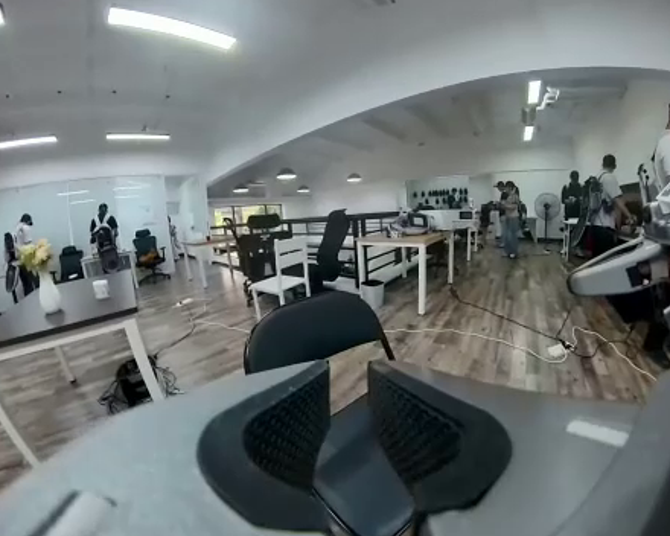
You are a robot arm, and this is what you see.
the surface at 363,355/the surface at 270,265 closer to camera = surface at 363,355
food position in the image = No food in this image
